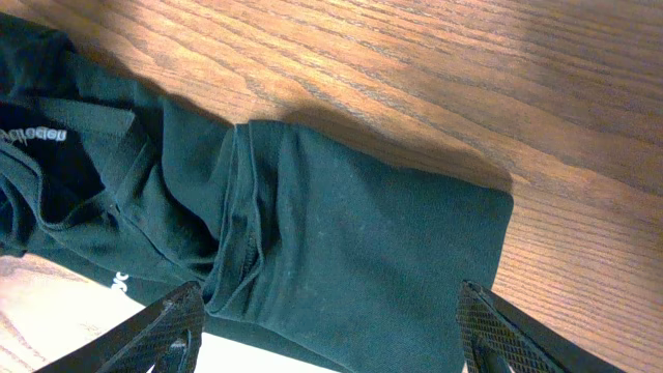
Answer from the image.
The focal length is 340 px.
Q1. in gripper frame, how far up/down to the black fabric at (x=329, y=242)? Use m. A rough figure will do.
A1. down by 0.04

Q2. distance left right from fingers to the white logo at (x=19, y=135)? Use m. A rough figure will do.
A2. left by 0.22

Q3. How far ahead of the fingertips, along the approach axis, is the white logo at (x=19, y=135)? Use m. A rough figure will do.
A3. 0.15

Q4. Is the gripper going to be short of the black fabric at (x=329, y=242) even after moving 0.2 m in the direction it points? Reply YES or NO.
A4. NO

